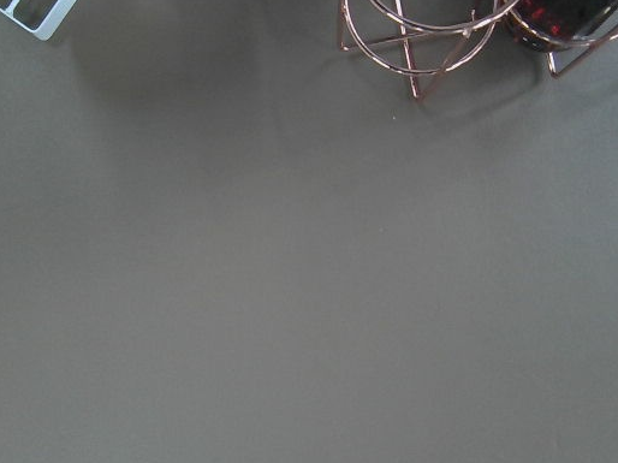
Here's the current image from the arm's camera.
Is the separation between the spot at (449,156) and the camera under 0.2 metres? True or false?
False
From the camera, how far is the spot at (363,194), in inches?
14.6 inches
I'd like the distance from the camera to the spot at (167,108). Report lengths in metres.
0.378 metres
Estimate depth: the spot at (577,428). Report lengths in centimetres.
36.0 centimetres
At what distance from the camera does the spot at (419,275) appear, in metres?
0.367 metres
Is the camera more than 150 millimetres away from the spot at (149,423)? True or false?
True
